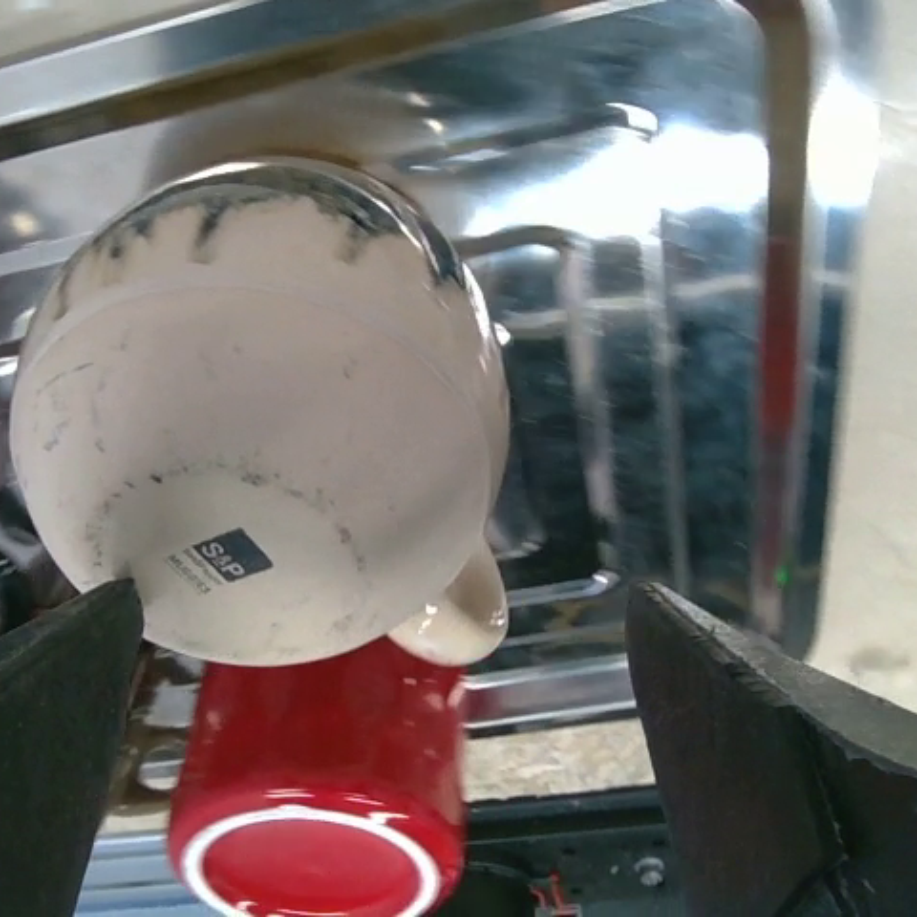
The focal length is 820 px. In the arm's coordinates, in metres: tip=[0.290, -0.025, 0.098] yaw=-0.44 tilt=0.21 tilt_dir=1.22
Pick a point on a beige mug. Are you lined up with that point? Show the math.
Beige mug: at (260, 405)
Going straight down, the gripper lands at: (383, 600)
Offset right in the image: about -0.018 m
Offset up in the image: about 0.039 m
Image right, in the arm's axes = (cos(yaw), sin(yaw)) = (cos(-0.44), sin(-0.44)) = (0.905, -0.426)
Image up, in the arm's axes = (-sin(yaw), cos(yaw)) = (0.426, 0.905)
Move = offset right * image right + offset up * image up = -0.018 * (0.905, -0.426) + 0.039 * (0.426, 0.905) = (0.000, 0.043) m
Goal = tip + move = (0.290, -0.025) + (0.000, 0.043) = (0.290, 0.018) m
Distance to move = sqrt(0.000^2 + 0.043^2) = 0.043 m
Lined up (within 0.02 m)? 0.043 >= 0.02, so no
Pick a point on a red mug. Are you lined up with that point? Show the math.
Red mug: at (316, 830)
Going straight down, the gripper lands at: (383, 600)
Offset right in the image: about -0.019 m
Offset up in the image: about -0.091 m
Image right, in the arm's axes = (cos(yaw), sin(yaw)) = (cos(-0.44), sin(-0.44)) = (0.905, -0.426)
Image up, in the arm's axes = (-sin(yaw), cos(yaw)) = (0.426, 0.905)
Move = offset right * image right + offset up * image up = -0.019 * (0.905, -0.426) + (-0.091) * (0.426, 0.905) = (-0.056, -0.074) m
Goal = tip + move = (0.290, -0.025) + (-0.056, -0.074) = (0.234, -0.099) m
Distance to move = sqrt((-0.056)^2 + (-0.074)^2) = 0.093 m
Lined up (within 0.02 m)? 0.093 >= 0.02, so no
